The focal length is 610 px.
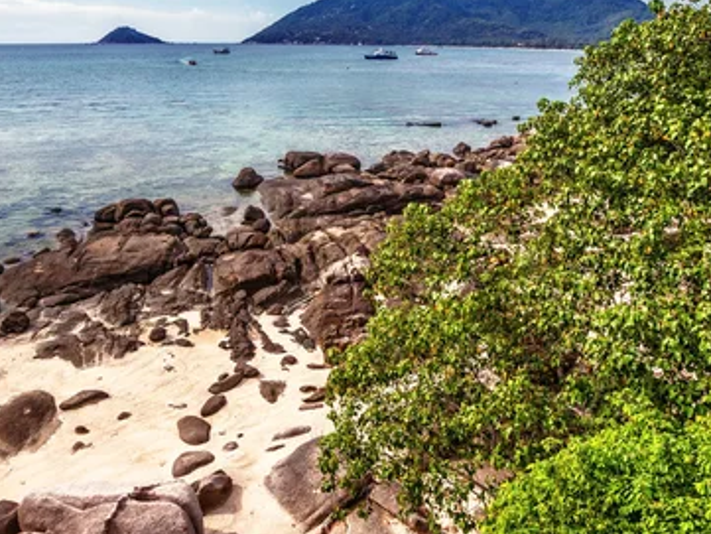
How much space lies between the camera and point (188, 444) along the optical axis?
15.1 m

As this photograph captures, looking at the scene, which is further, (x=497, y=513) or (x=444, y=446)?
(x=444, y=446)

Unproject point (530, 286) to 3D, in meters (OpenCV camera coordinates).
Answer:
(2.87, 0.31, 10.43)

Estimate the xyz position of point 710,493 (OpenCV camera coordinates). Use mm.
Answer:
(3366, 2152, 6323)

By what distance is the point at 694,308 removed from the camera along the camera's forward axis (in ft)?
30.2

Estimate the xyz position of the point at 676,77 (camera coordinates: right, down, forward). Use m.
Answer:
(6.87, -4.11, 13.54)

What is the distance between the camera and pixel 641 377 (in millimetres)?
8939

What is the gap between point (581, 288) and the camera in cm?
986

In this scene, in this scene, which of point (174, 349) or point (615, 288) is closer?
point (615, 288)

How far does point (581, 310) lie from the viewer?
10050mm

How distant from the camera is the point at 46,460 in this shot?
14.5 meters

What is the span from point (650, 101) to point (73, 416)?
16.0 meters

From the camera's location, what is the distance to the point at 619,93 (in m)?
14.0

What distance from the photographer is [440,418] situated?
32.2ft

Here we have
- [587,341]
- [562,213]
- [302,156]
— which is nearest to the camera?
[587,341]

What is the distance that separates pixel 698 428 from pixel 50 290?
73.8 feet

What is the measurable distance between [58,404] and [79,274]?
336 inches

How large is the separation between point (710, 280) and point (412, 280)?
5.27m

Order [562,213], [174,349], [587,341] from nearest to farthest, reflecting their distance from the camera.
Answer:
[587,341], [562,213], [174,349]

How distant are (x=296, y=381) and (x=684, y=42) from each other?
1289 centimetres

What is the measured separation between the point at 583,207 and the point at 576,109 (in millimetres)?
4219

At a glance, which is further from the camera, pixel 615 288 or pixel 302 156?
pixel 302 156

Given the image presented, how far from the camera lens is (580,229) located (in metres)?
10.9
